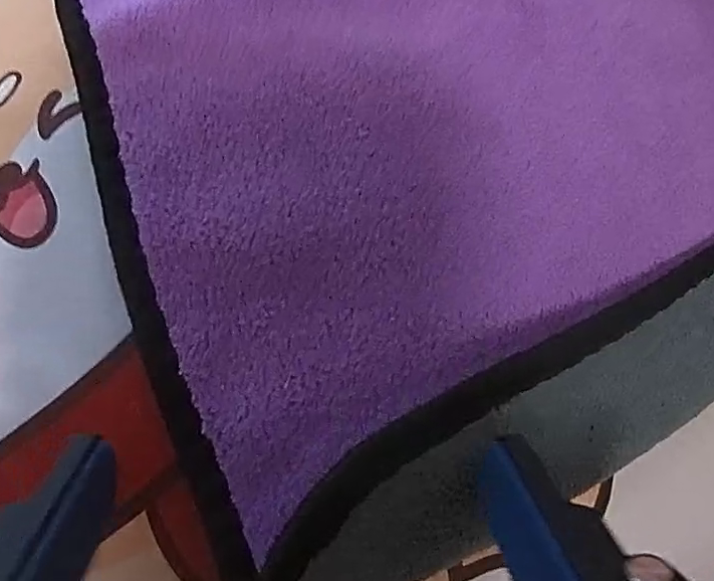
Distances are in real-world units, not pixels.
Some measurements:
Any idea how far the spot at pixel [165, 3] is from the spot at pixel [137, 472]?
4.9 inches
From this vantage point, how far off is the spot at pixel [593, 488]?
6.0 inches
Along the optical axis, what's the offset from the spot at pixel [225, 230] to the spot at pixel [503, 161]?
1.0 inches
I'd like the distance from the camera to the spot at pixel [7, 130].
5.5 inches
Guess how far the spot at pixel [165, 3] is from the lens.
6.1 inches
Tell me how far into the scene the spot at pixel [89, 186] sits, measured from the camera.
5.6 inches
